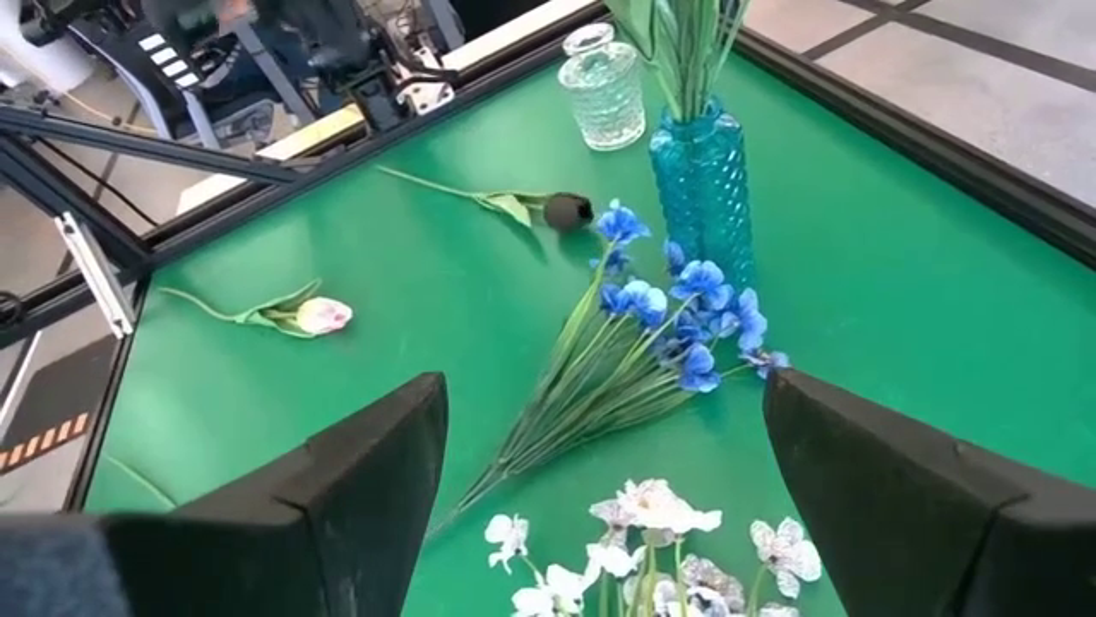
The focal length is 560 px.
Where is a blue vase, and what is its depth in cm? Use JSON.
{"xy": [697, 155], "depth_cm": 31.2}
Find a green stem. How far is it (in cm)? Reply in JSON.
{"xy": [173, 292], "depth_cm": 66.0}
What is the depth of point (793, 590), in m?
0.27
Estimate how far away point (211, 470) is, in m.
0.45
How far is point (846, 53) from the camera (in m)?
1.94
